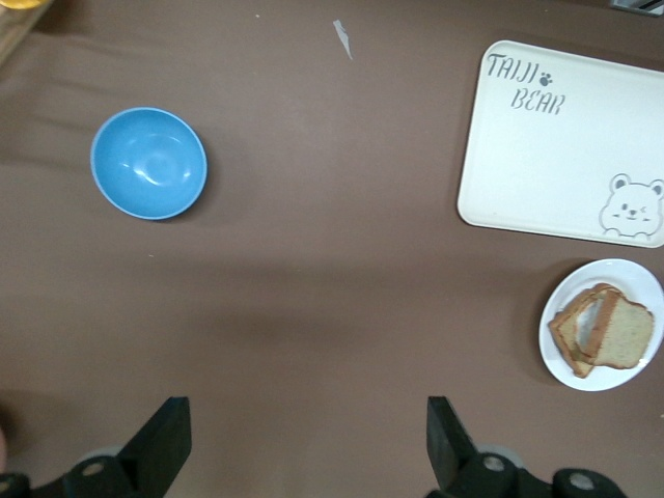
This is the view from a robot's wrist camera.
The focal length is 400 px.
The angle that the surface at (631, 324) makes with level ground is 14°.
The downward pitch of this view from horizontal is 79°.
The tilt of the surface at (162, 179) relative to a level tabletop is 2°.
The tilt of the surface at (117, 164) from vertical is 50°.
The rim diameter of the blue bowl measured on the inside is 0.13 metres.
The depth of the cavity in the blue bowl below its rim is 0.04 metres.
